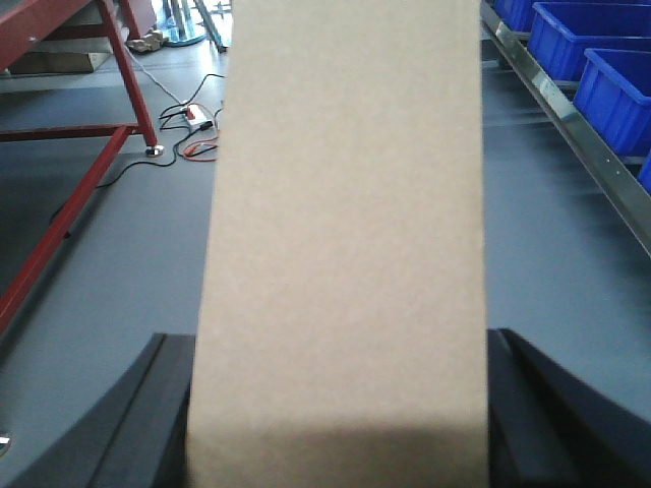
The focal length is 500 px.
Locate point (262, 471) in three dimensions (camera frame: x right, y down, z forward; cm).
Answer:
(-1.0, 3.8, 7.8)

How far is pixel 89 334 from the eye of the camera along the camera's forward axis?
1.451m

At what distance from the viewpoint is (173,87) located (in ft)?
8.771

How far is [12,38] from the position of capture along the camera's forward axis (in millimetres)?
1321

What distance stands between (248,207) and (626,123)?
59.44 inches

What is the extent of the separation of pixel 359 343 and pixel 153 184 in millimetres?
2057

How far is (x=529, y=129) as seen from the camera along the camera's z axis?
2.112m

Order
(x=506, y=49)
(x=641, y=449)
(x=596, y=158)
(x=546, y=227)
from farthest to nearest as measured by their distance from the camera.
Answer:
(x=506, y=49) → (x=546, y=227) → (x=596, y=158) → (x=641, y=449)

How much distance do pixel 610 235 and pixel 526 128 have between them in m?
0.677

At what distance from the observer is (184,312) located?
4.876 ft

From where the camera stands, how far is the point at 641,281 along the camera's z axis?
1.458m

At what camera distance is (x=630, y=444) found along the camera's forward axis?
0.066 meters

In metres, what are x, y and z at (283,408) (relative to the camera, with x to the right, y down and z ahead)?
(-0.006, 0.028, 0.078)

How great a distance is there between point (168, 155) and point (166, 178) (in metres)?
0.176

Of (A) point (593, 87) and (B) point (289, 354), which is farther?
(A) point (593, 87)

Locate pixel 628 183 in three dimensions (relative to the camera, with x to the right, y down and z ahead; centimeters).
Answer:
(75.2, -11.0, 125.8)

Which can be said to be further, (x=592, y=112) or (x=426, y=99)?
(x=592, y=112)

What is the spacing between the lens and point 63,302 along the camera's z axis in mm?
1558

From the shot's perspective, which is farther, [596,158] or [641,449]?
[596,158]

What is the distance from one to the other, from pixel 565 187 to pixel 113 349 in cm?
157.5

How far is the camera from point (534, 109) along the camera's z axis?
2.238 metres

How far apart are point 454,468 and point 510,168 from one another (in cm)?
198.4

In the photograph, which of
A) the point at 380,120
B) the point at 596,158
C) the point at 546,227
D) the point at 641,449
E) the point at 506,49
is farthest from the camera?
the point at 506,49
